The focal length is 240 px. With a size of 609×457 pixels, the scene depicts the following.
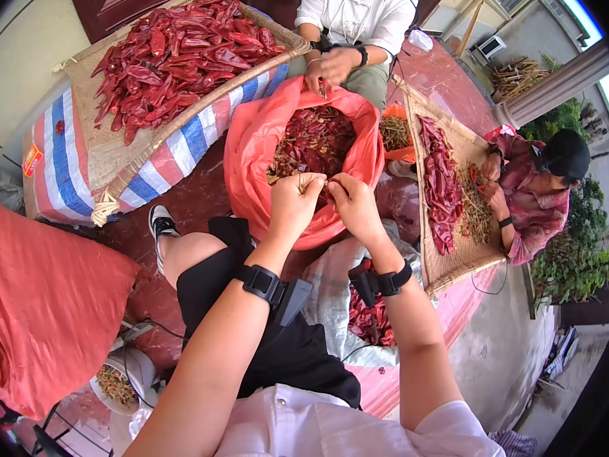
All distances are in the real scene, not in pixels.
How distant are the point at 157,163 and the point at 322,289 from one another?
603 mm

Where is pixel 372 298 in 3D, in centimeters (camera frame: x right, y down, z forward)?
(11.3, 11.5, 36.2)

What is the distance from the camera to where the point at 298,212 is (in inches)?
12.58

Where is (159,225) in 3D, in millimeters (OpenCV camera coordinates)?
(-443, -7, 619)

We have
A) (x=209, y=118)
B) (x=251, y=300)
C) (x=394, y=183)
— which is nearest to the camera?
(x=251, y=300)

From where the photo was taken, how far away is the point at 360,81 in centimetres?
68.8

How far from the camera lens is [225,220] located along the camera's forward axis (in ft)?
1.594

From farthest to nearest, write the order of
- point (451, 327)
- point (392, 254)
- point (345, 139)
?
point (451, 327)
point (345, 139)
point (392, 254)

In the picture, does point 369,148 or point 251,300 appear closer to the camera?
point 251,300

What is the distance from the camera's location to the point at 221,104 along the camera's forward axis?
529 millimetres

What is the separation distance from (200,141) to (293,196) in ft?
1.230

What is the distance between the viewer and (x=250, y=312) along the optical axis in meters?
0.265

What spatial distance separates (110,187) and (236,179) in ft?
0.964

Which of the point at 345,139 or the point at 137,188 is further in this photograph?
the point at 345,139

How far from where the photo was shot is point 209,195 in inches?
36.30

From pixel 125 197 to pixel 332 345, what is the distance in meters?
0.778

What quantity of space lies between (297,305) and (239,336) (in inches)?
3.32

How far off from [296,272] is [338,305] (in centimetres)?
32.8

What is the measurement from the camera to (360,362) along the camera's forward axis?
27.64 inches

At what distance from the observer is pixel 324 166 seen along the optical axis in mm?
632

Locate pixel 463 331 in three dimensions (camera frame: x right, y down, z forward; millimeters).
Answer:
(1937, 1263, 2163)

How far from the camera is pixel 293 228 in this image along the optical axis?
0.315 m

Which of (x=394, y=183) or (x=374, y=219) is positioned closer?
(x=374, y=219)
